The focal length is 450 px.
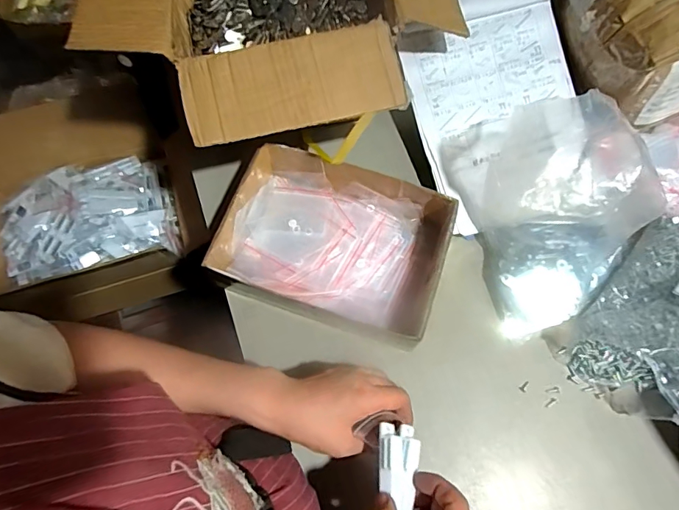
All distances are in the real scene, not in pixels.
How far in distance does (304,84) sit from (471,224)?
266mm

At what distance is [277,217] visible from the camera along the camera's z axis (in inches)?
22.23

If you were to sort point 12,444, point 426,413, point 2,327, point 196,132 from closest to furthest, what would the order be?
point 12,444 < point 2,327 < point 196,132 < point 426,413

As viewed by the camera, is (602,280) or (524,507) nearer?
(524,507)

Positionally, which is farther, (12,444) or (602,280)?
(602,280)

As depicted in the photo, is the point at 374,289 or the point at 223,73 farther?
the point at 374,289

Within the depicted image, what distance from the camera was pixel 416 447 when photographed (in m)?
0.418

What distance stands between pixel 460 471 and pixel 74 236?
25.90 inches

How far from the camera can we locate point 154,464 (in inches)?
10.16

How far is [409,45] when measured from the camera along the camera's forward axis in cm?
59.4

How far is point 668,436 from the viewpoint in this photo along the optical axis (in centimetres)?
49.6

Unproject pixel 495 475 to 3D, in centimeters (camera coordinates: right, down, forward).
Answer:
(16.5, 23.2, 48.5)

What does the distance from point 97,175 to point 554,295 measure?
29.01 inches

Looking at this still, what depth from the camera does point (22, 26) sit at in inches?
36.82

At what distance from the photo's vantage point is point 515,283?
530 millimetres

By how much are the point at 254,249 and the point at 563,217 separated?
370mm

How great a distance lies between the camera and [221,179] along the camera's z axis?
608 millimetres

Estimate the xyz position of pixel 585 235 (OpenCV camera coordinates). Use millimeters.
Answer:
(288, -24, 530)

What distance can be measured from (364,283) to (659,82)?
42.2 cm

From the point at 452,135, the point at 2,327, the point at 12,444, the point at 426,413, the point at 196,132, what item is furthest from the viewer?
the point at 452,135

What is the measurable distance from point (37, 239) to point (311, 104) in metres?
0.537

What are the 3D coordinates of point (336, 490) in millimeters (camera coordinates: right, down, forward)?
(-3, 246, 480)

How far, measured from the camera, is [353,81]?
19.18 inches
